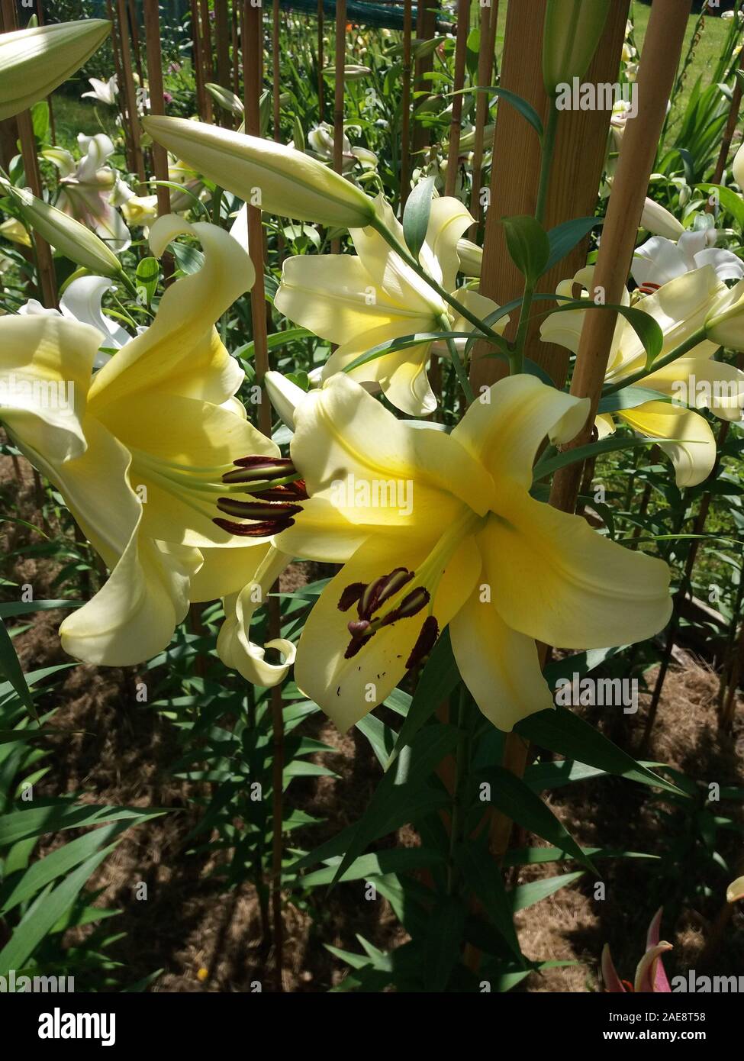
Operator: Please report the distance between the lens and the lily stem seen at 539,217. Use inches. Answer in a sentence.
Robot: The distance between the lens and the lily stem seen at 539,217 is 22.2 in.
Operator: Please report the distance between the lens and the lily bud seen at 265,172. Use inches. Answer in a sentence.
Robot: The distance between the lens and the lily bud seen at 265,172 is 21.3 in.
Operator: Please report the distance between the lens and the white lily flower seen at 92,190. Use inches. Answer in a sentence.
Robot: The distance between the lens and the white lily flower seen at 92,190 is 49.0 in.
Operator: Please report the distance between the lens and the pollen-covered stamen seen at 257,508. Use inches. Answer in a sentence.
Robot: The distance between the lens and the pollen-covered stamen seen at 257,508 is 20.8 in.
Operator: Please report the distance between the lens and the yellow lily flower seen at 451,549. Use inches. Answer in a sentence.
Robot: The distance between the lens and the yellow lily flower seen at 451,549 is 22.1 in.
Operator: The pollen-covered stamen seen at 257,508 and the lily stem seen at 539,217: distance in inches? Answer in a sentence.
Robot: In the real scene, the pollen-covered stamen seen at 257,508 and the lily stem seen at 539,217 are separated by 7.8 in, point to point.
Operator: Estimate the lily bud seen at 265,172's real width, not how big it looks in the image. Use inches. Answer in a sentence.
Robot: The lily bud seen at 265,172 is approximately 1.2 in in width.
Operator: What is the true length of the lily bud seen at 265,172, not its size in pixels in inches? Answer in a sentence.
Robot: Measured end to end, the lily bud seen at 265,172 is approximately 4.6 in.
